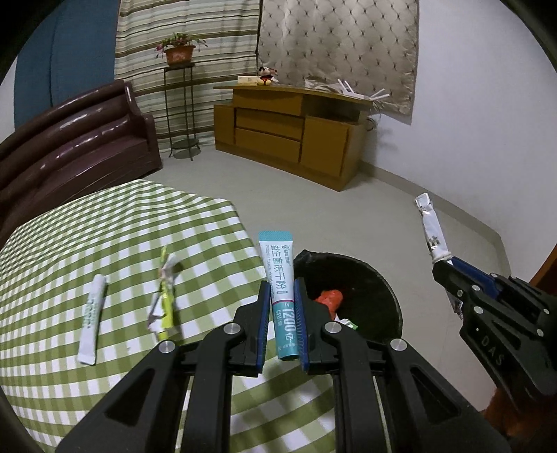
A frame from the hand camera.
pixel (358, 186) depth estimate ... 151.5 centimetres
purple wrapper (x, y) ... not visible
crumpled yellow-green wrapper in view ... YES
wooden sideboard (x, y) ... (296, 132)
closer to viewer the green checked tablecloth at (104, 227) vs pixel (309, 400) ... pixel (309, 400)
